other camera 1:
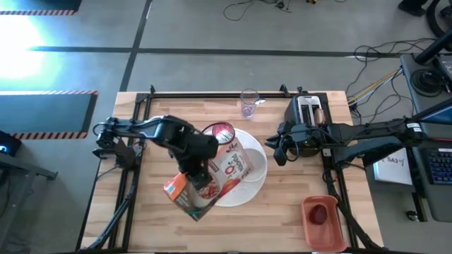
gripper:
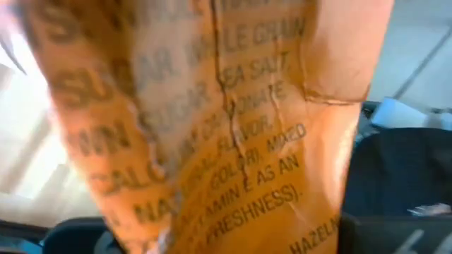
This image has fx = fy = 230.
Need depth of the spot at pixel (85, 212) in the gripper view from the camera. 0.37 meters
